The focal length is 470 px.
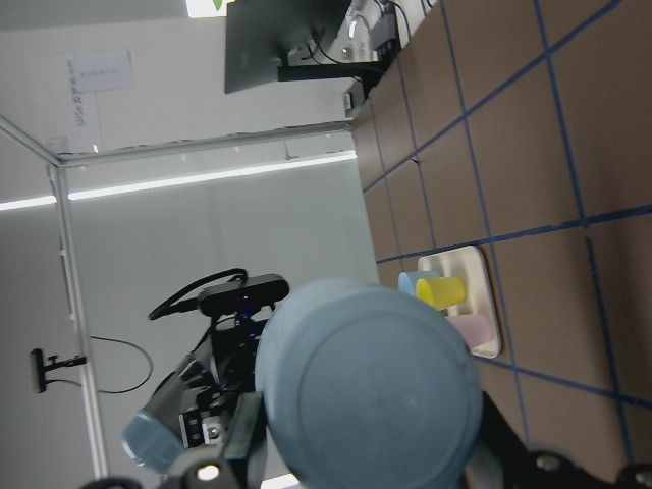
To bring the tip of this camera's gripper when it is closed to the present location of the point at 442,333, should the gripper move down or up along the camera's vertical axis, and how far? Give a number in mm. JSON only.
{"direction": "up", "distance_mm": 32}

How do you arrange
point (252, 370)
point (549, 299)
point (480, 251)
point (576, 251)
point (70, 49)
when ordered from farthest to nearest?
point (70, 49) > point (480, 251) > point (549, 299) > point (576, 251) > point (252, 370)

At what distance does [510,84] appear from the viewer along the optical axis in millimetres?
747

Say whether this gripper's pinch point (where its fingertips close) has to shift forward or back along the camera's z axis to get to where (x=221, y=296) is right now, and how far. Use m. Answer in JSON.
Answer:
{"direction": "forward", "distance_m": 0.286}

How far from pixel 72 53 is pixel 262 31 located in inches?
69.64

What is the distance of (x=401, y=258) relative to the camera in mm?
1339

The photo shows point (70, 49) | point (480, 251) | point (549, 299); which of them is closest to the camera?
point (549, 299)

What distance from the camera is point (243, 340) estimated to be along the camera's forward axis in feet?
1.429

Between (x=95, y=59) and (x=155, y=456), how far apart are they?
2601 mm

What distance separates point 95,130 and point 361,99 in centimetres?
170.9

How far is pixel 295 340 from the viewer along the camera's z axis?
0.133m

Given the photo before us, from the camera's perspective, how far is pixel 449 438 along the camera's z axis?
0.129 metres

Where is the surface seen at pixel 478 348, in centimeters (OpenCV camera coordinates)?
(31.1, 21.6, 98.0)

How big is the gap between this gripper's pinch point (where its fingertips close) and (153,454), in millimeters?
409

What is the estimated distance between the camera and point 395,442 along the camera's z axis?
128mm

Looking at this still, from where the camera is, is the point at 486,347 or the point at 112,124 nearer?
the point at 486,347

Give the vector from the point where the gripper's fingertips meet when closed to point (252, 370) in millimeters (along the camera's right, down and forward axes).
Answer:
(-75, 47, 235)

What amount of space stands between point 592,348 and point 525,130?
338 mm

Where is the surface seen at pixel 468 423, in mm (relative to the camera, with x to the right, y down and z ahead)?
(38, 49, 130)

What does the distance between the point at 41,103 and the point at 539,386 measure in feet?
8.776

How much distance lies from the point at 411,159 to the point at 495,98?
37.9 centimetres

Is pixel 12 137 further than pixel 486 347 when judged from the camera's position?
Yes

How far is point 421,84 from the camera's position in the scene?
1.040 meters

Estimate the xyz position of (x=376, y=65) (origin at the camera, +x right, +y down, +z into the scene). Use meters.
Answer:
(0.142, -0.525, 1.389)

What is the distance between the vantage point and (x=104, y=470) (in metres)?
1.362

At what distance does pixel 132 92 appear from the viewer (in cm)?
254.6
